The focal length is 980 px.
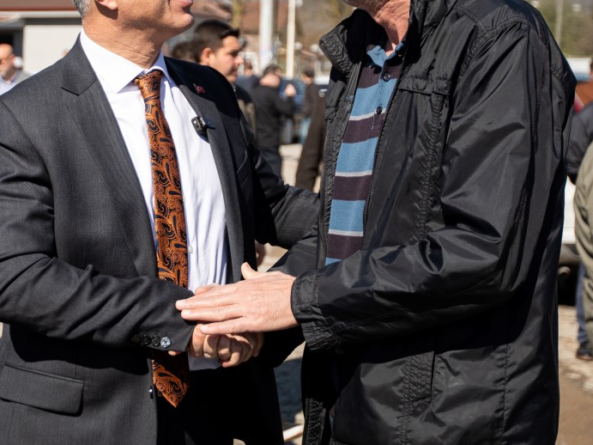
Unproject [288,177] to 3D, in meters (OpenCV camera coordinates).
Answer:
(-0.16, -0.85, 18.49)

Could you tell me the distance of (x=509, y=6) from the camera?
2244mm

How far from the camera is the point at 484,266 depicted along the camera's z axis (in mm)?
2080

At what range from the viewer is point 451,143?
2.17 m

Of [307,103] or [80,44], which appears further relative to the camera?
[307,103]

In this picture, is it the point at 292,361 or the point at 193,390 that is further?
the point at 292,361

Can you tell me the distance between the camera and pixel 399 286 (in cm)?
211

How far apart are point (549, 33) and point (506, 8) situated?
17cm

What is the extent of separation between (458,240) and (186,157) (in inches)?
29.4

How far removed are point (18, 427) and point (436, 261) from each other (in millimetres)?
1023

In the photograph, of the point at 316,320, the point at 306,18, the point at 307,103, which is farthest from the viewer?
the point at 306,18

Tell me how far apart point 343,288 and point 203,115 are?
0.68m

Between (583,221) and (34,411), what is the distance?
2448 mm

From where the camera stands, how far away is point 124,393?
225 centimetres

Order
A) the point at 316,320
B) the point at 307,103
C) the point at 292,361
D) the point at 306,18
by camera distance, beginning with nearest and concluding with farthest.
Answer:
the point at 316,320 < the point at 292,361 < the point at 307,103 < the point at 306,18

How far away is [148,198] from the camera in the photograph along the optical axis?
2342 mm

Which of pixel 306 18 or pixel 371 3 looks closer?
pixel 371 3

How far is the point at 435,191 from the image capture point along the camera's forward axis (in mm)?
2213

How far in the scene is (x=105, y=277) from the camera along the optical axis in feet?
7.02

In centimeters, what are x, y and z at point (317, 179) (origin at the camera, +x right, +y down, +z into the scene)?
(24, -52, 1192)

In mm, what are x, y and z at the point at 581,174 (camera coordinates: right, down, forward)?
(1080, -191, 3925)

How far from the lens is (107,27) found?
2414 millimetres

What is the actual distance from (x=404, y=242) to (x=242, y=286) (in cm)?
38
